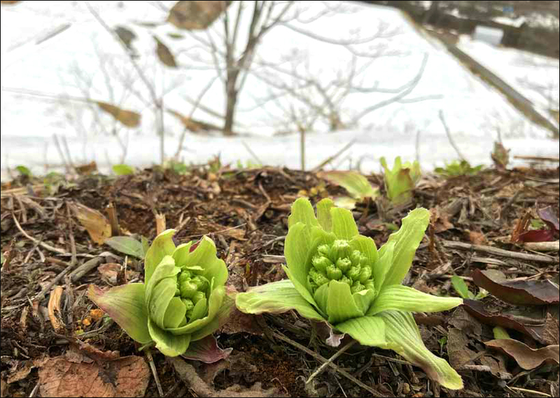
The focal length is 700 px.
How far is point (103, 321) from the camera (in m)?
0.409
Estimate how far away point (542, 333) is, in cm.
41.8
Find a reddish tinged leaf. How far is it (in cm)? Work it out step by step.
Pixel: (505, 320)
Edge pixels: (463, 305), (542, 334)
Size in the image = √((542 − 463)² + (334 − 305)²) = 84 px
Actual size ≈ 5.1 cm
Depth = focal length × actual size ÷ size in the image = 700 × 5.1 ÷ 84 = 42.5 cm
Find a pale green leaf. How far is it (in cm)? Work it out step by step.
Pixel: (410, 300)
Edge pixels: (375, 299), (462, 303)
Size in the image = √((462 − 375)² + (303 − 299)²) = 87 px
Actual size ≈ 4.5 cm
Depth = focal length × actual size ÷ size in the image = 700 × 4.5 ÷ 87 = 36.2 cm
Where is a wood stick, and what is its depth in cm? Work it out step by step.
Pixel: (499, 251)
Edge pixels: (443, 242), (558, 261)
Size in the image = √((558 − 443)² + (261 − 242)²) = 117 px
Actual size ≈ 8.2 cm
Depth = focal length × actual size ÷ size in the image = 700 × 8.2 ÷ 117 = 49.1 cm
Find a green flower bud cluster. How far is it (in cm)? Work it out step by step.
Pixel: (340, 267)
Edge pixels: (311, 261), (371, 273)
Size in the image = √((371 − 311)² + (273 − 261)²) = 61 px
Actual size ≈ 3.3 cm
Depth = focal length × actual size ÷ size in the image = 700 × 3.3 ÷ 61 = 37.9 cm
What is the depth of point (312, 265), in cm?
39.3
